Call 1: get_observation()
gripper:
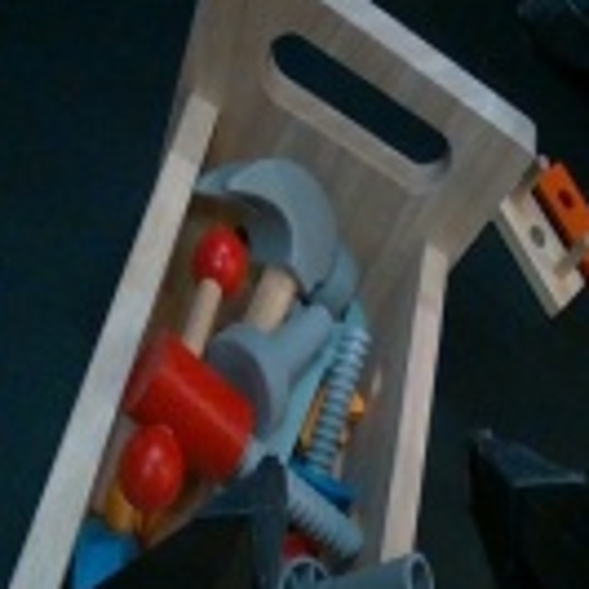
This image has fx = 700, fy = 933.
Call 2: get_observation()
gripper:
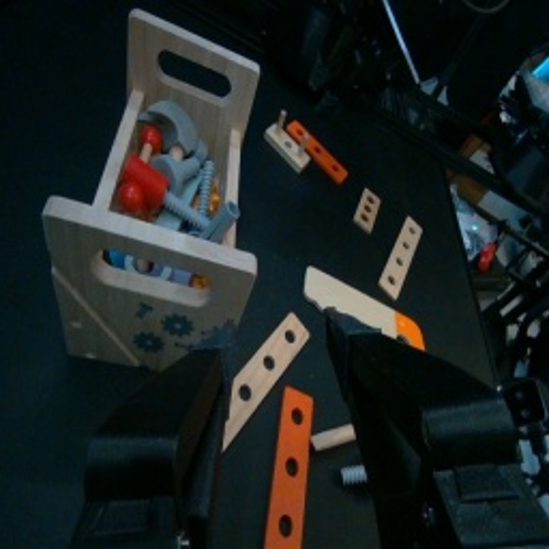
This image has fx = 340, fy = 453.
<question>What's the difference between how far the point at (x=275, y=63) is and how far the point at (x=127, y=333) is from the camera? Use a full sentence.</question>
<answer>The point at (x=275, y=63) sits deeper in the scene than the point at (x=127, y=333), by 13.7 inches.</answer>
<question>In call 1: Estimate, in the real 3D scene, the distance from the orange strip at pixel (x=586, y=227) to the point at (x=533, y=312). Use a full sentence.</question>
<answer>The segment joining the orange strip at pixel (x=586, y=227) and the point at (x=533, y=312) has a length of 2.9 inches.</answer>
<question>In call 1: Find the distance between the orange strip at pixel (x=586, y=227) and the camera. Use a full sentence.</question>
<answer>The camera's distance to the orange strip at pixel (x=586, y=227) comes out to 18.0 inches.</answer>
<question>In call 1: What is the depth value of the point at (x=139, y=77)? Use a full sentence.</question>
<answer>The estimated depth of the point at (x=139, y=77) from the camera is 15.0 inches.</answer>
